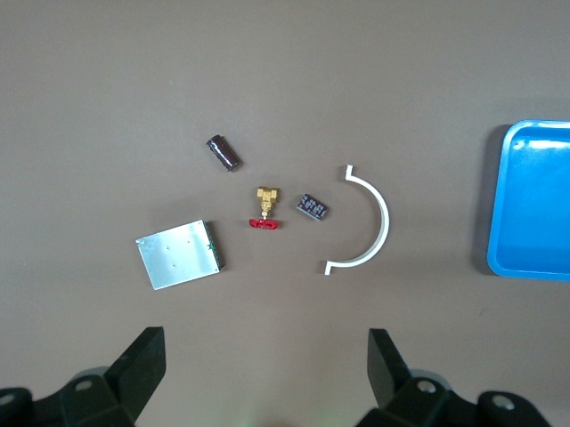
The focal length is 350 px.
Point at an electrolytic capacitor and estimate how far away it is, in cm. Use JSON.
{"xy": [218, 146], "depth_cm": 59.5}
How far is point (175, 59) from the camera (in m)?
0.602
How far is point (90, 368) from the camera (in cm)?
69.6
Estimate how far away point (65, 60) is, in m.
0.614
